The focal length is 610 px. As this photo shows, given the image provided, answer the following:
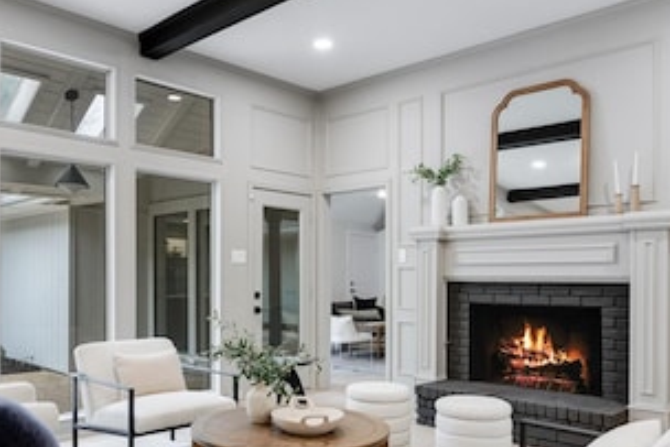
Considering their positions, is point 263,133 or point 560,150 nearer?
point 560,150

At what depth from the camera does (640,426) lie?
2.16 m

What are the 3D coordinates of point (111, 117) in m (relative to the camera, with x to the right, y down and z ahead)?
(-1.78, -0.82, 4.80)

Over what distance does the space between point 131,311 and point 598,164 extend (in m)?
3.77

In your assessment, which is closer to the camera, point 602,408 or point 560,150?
point 602,408

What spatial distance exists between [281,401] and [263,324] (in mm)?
2924

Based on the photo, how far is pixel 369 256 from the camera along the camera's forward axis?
11.0 meters

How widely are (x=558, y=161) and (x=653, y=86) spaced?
0.80 m

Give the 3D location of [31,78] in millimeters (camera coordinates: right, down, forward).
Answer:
(-2236, -1055, 4441)

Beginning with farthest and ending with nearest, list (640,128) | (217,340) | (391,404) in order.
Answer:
(217,340) → (640,128) → (391,404)

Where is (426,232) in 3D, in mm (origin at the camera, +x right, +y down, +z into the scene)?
(755, 94, 5206)

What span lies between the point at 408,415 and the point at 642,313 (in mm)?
1710

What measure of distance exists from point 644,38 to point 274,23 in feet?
8.74

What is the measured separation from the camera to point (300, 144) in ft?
21.0

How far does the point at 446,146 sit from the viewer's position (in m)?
5.52

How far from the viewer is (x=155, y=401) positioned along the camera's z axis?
11.4 ft

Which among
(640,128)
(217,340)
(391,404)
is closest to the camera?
(391,404)

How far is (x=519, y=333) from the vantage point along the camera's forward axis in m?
5.05

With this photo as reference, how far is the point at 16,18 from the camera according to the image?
4.28 meters

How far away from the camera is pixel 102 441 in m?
4.12

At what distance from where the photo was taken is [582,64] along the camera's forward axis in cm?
482

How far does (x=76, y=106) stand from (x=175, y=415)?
262 centimetres
